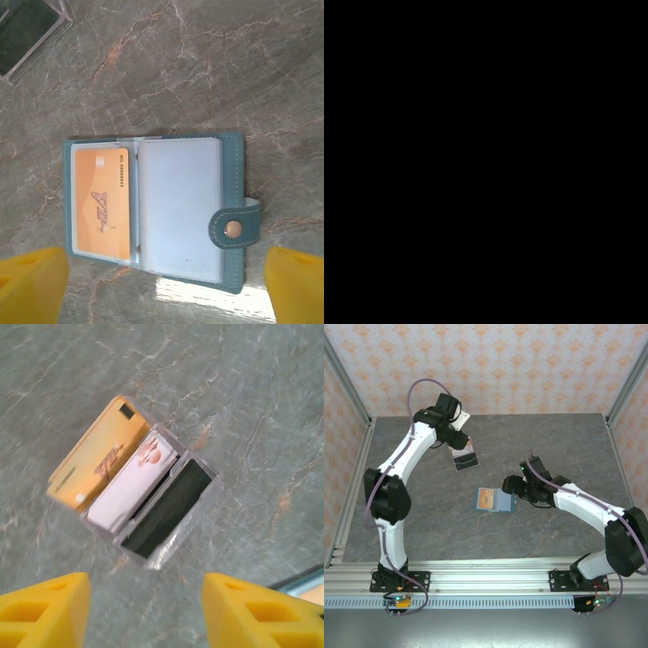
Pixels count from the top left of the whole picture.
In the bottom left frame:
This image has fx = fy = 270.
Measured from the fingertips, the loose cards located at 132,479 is 13 centimetres away.
